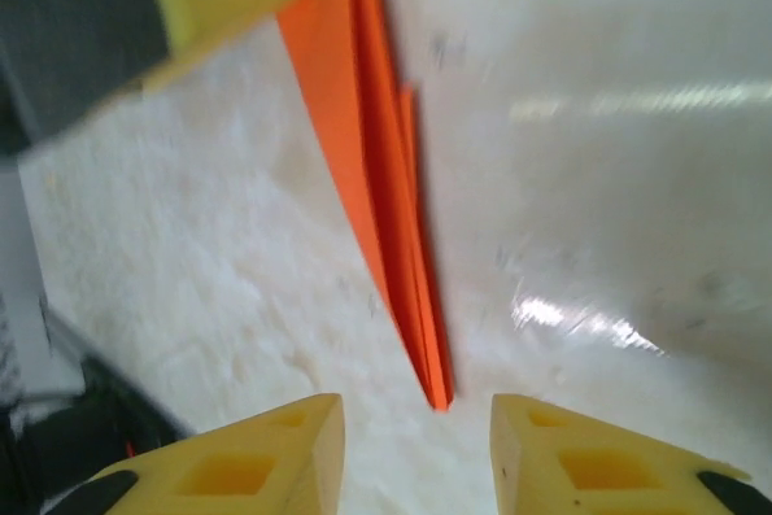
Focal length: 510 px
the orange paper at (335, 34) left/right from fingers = 2.2 centimeters to the left
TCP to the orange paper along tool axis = 8.1 centimeters
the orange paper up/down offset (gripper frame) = 5.9 centimeters up
